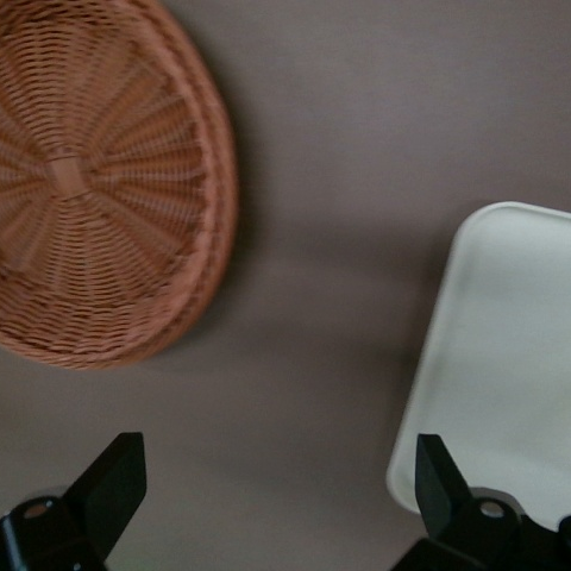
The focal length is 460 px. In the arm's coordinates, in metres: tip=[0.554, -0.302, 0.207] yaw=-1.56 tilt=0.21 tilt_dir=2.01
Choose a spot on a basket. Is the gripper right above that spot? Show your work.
Basket: at (86, 163)
Spot straight below the gripper: (352, 293)
Gap right in the picture ≈ -0.204 m
Gap up in the picture ≈ 0.100 m
Picture right, in the arm's axes = (cos(yaw), sin(yaw)) = (cos(-1.56), sin(-1.56)) = (0.011, -1.000)
Picture up, in the arm's axes = (-sin(yaw), cos(yaw)) = (1.000, 0.011)
Move = gap right * picture right + gap up * picture up = -0.204 * (0.011, -1.000) + 0.100 * (1.000, 0.011) = (0.098, 0.205) m
Target = tip + move = (0.554, -0.302) + (0.098, 0.205) = (0.652, -0.097) m
Distance to move = sqrt(0.098^2 + 0.205^2) = 0.227 m
Lined up (within 0.02 m)? 0.227 >= 0.02, so no
